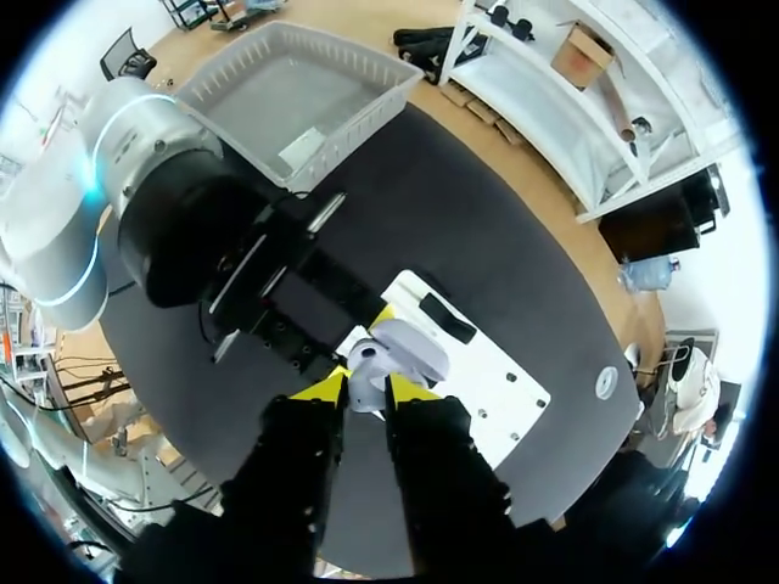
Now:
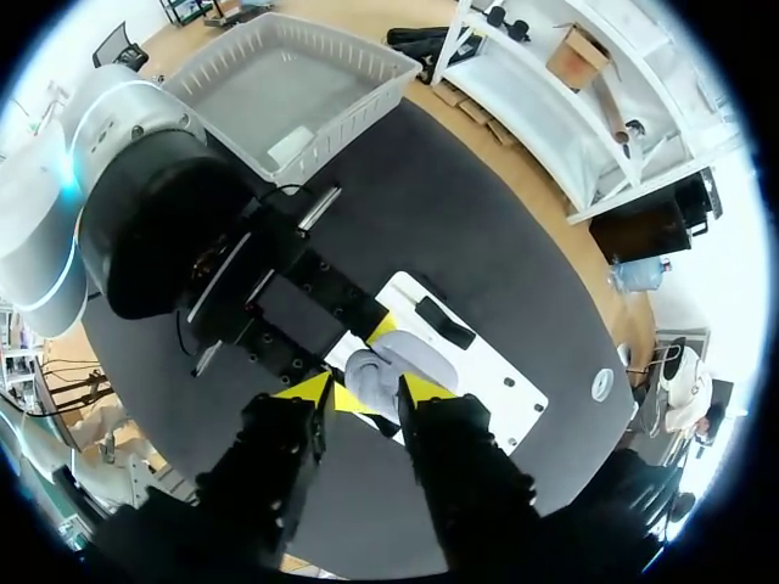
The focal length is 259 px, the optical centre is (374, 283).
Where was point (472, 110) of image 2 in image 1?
[480, 109]
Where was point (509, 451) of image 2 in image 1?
[509, 448]
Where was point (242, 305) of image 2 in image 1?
[258, 299]
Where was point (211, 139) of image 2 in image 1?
[225, 147]
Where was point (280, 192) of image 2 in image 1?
[292, 197]
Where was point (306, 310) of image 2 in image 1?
[316, 307]
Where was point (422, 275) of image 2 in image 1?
[427, 273]
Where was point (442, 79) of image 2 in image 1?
[449, 80]
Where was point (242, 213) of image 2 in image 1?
[258, 218]
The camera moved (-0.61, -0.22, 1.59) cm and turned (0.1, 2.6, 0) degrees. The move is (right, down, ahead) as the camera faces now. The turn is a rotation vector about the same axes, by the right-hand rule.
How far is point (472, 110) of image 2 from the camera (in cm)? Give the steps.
In image 1: (480, 109)
Lens distortion: too large to triangulate
Depth by eye ~ 112.5 cm
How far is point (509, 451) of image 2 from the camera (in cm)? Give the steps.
In image 1: (509, 448)
Lens distortion: too large to triangulate
Depth by eye ~ 27.5 cm
